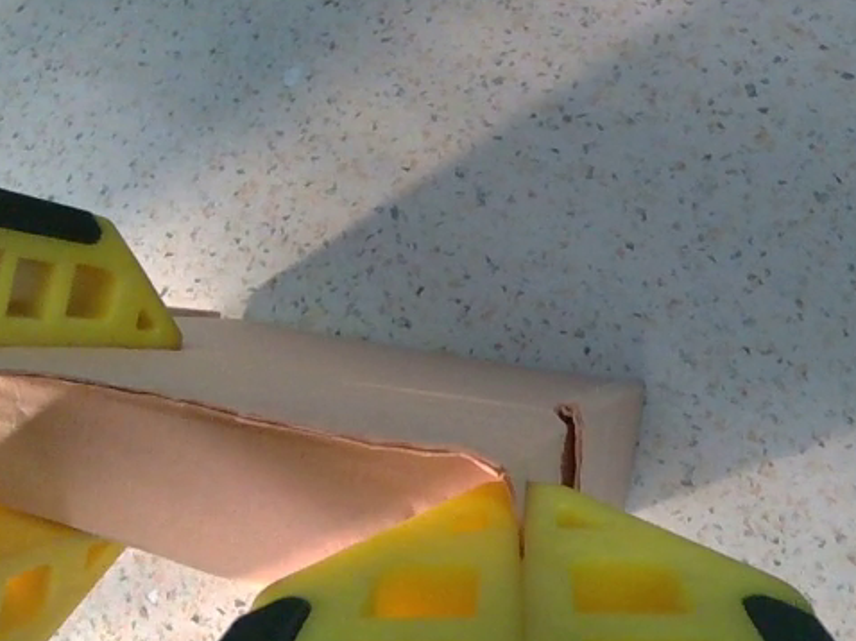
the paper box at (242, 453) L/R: Left.
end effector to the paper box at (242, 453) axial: 17 millimeters.
